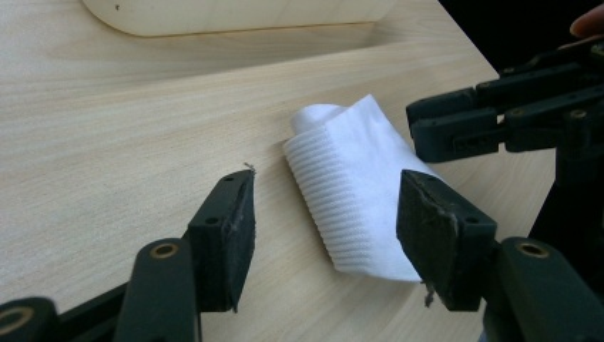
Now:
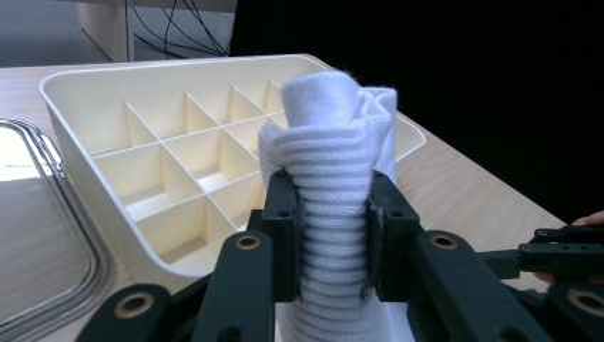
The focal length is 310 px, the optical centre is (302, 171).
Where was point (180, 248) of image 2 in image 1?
out of view
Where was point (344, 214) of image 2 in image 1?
moved
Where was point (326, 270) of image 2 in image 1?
moved
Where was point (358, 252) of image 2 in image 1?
moved
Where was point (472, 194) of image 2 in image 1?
[457, 64]
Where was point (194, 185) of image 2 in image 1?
out of view
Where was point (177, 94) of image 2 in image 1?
out of view
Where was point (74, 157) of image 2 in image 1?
out of view
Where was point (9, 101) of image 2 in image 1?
out of view
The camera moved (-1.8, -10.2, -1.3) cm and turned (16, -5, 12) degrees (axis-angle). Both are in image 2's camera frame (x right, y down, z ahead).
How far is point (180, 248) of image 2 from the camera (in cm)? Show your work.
Same point in image 1: out of view, so can't triangulate
Depth by eye ≈ 23.0 cm
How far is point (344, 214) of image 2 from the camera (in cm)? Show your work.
Same point in image 1: it moved, so can't triangulate
Depth by eye ≈ 8.7 cm
